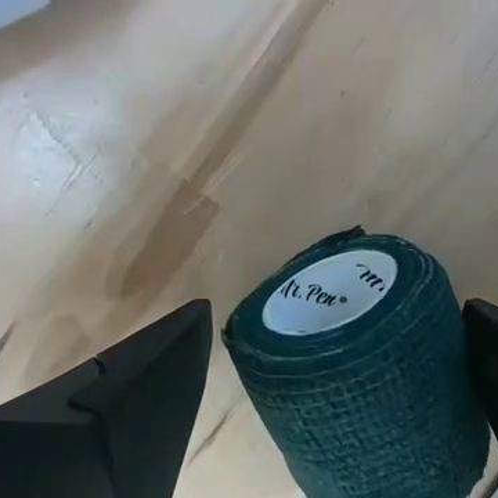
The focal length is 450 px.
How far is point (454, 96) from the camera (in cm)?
11.5
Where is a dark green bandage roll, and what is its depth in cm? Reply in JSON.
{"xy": [353, 368], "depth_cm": 7.5}
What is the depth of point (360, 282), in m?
0.087
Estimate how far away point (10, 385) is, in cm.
9.9
